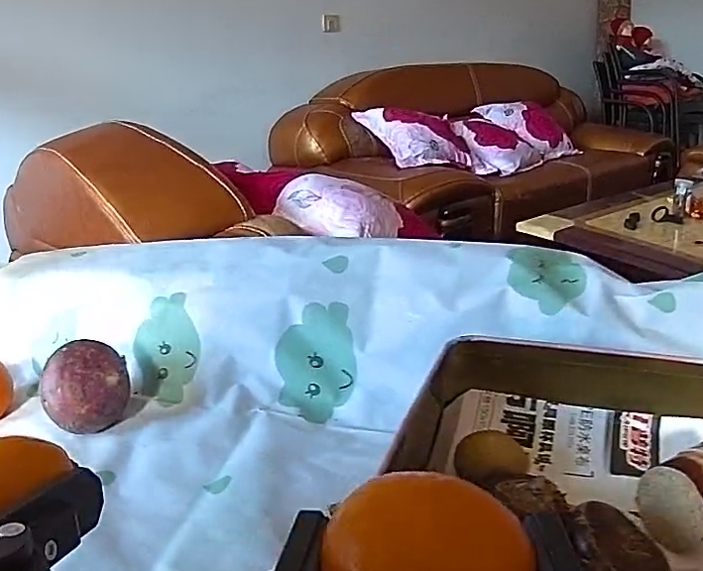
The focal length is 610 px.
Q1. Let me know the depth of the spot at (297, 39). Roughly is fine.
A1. about 269 centimeters

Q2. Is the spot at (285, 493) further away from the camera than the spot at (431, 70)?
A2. no

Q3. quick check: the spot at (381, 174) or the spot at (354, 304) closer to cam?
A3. the spot at (354, 304)

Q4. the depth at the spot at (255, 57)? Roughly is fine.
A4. about 258 centimeters

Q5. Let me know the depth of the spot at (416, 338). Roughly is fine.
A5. about 29 centimeters

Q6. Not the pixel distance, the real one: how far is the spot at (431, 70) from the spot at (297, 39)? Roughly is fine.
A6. about 71 centimeters

